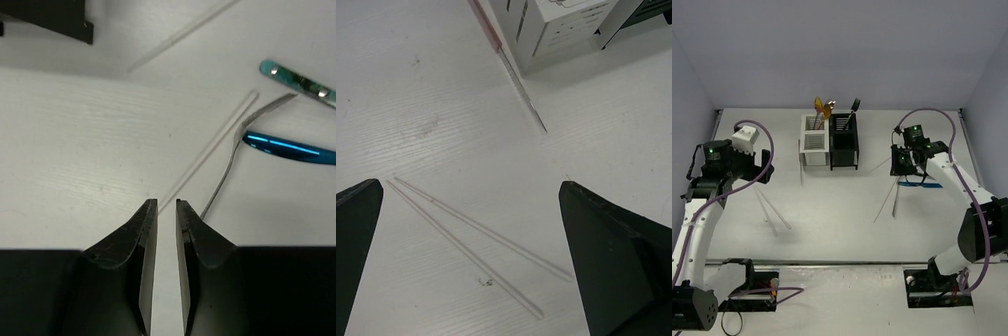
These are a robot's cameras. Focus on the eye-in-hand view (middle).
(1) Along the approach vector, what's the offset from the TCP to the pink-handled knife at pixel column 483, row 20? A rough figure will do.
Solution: 29 cm
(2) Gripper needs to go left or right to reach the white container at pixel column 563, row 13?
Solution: right
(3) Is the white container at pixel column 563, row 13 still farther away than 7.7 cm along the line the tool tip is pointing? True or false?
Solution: true
